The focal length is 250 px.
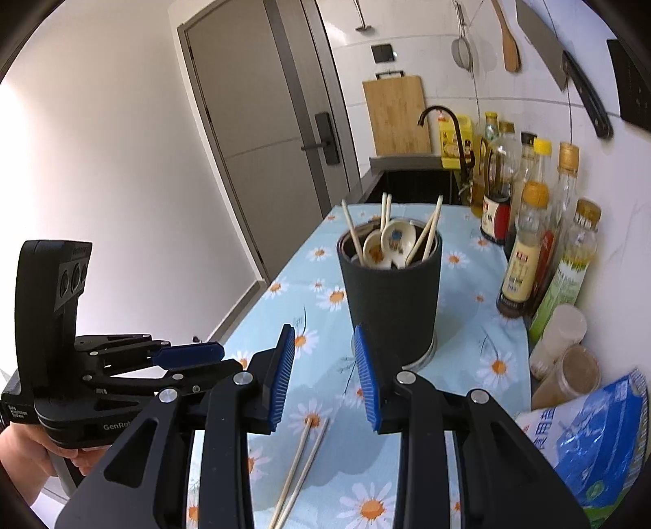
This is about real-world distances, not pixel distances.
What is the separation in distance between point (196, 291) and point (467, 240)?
152.2 cm

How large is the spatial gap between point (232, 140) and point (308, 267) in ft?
4.04

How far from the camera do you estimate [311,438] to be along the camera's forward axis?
9.65 inches

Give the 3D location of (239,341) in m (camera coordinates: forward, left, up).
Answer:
(0.398, 0.143, -0.120)

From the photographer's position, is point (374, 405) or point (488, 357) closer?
point (374, 405)

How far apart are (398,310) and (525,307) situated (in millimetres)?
237

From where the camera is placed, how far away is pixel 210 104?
1180 mm

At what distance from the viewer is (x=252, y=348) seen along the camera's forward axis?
38.0 centimetres

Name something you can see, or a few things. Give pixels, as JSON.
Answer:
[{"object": "blue-white packet", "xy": [590, 431]}]

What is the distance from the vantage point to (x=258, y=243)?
178.2 centimetres

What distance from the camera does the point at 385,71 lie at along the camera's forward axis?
795 mm

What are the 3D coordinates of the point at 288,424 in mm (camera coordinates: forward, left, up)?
(265, 42, -189)

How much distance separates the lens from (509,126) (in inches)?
12.36

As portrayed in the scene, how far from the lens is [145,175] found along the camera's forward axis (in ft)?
3.47

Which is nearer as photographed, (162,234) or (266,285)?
(162,234)

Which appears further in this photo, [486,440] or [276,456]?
[276,456]

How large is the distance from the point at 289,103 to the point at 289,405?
1.30m

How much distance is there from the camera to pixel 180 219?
4.329ft
